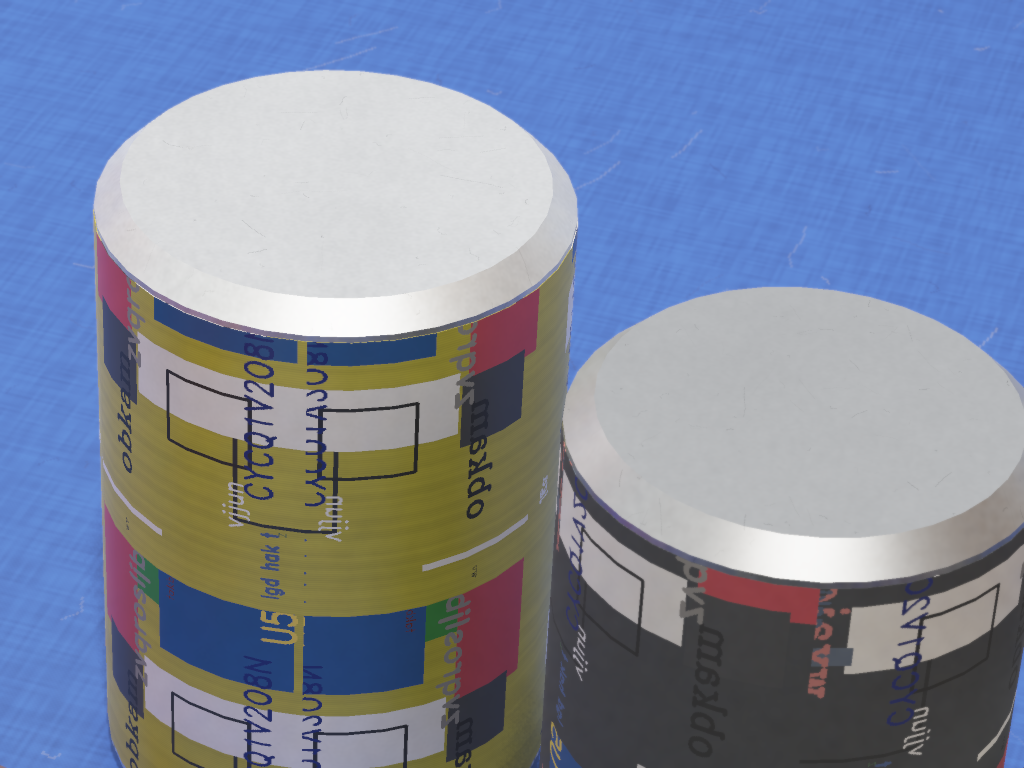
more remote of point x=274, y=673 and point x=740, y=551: point x=274, y=673
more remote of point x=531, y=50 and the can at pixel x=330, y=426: point x=531, y=50
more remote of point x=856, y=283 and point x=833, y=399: point x=856, y=283
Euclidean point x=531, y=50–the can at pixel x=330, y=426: 11.4 inches
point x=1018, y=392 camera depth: 18.6 inches
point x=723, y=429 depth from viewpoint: 18.2 inches
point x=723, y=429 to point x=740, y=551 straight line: 0.9 inches
